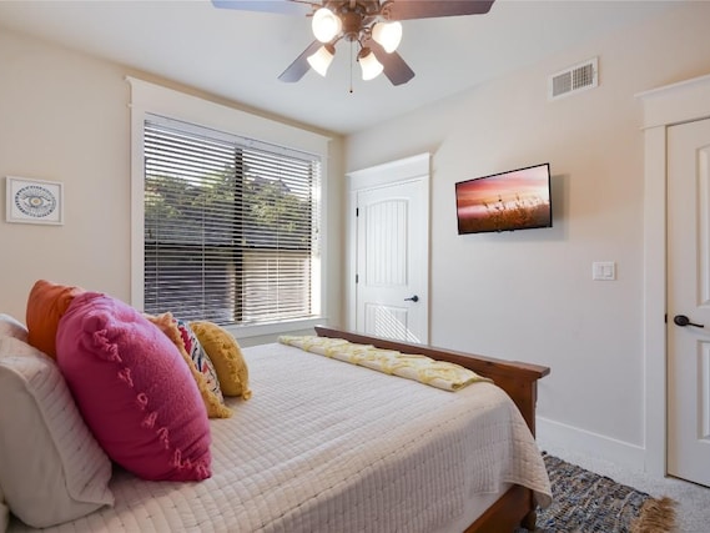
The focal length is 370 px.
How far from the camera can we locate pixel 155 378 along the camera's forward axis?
83 centimetres

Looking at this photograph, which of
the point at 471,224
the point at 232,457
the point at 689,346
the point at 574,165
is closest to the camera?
the point at 232,457

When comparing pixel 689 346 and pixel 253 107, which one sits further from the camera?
pixel 253 107

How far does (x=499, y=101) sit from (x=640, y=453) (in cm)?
253

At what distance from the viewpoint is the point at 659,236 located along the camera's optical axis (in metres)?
2.15

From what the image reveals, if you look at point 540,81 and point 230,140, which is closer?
point 540,81

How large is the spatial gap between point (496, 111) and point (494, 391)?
226 cm

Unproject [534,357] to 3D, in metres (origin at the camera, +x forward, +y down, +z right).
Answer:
(2.66, 0.65, 1.29)

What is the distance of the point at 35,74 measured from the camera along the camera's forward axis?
227 cm

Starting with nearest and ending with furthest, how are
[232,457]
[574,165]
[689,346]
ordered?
1. [232,457]
2. [689,346]
3. [574,165]

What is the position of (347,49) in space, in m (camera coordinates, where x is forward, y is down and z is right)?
(2.44, -1.45, -0.05)

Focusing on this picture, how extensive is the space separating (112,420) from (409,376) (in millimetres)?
1161

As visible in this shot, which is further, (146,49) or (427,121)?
(427,121)

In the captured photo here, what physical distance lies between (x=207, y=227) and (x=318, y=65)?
173 centimetres

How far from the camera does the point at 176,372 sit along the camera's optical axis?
0.90 m

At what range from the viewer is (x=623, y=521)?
173cm

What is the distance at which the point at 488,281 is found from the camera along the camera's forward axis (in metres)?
2.92

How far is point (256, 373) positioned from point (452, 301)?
194 centimetres

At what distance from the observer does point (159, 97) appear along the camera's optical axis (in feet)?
9.00

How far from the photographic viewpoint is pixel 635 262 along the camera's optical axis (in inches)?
88.5

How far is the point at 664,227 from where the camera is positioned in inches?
84.2

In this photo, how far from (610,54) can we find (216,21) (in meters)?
2.46

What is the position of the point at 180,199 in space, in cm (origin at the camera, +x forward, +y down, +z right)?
(291, -54, -141)
